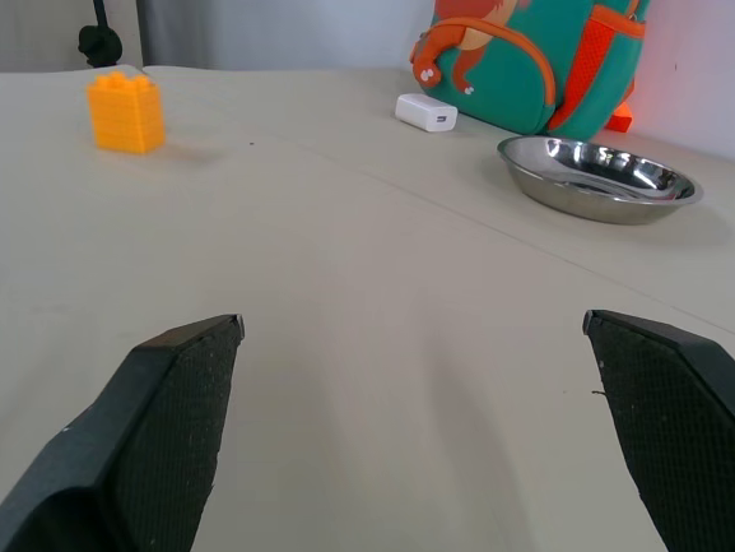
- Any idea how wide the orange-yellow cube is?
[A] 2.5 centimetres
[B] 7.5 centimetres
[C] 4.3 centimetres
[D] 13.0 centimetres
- C
